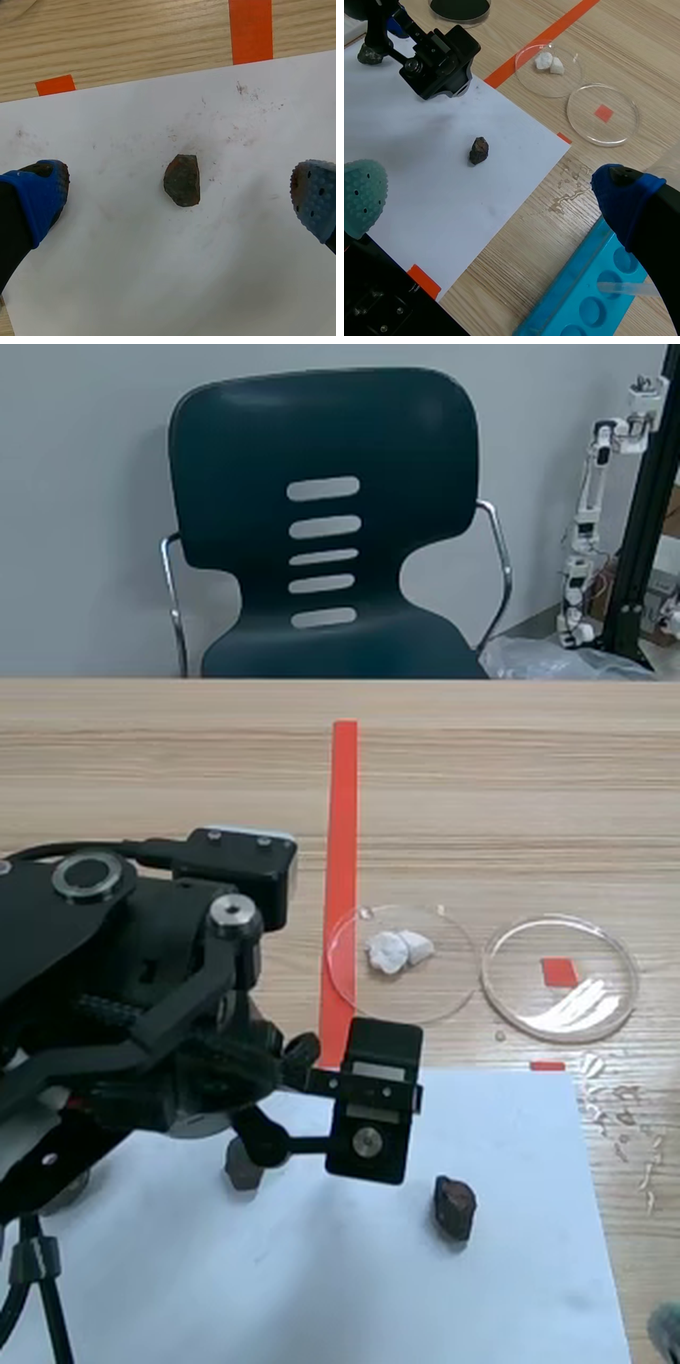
(1) Let me know the depth of the rock at pixel (182, 179). Measure in millimeters. Just the number.
Solution: 140
(2) What is the Euclidean distance between the rock at pixel (182, 179) and pixel (190, 221)? Measure in millimeters. Just the number.
Solution: 36
(3) In terms of distance to the camera, which is greater: pixel (190, 221) or pixel (126, 57)?
Solution: pixel (190, 221)
(4) I want to know how far pixel (183, 164) is from the camera. Measure in millimeters. Just the number.
Solution: 139
(5) How far back from the lens is pixel (121, 43)? Measure in millimeters. Just the number.
Solution: 138
(6) what is distance of pixel (206, 218) to the camera
Measure in millimeters. Just the number.
Solution: 164
(7) Can you tell how far pixel (301, 287) is from the camera? Measure in millimeters. Just the number.
Solution: 177
(8) Please report the distance between the lens and pixel (201, 175). Measure in millimeters. Just the number.
Solution: 157
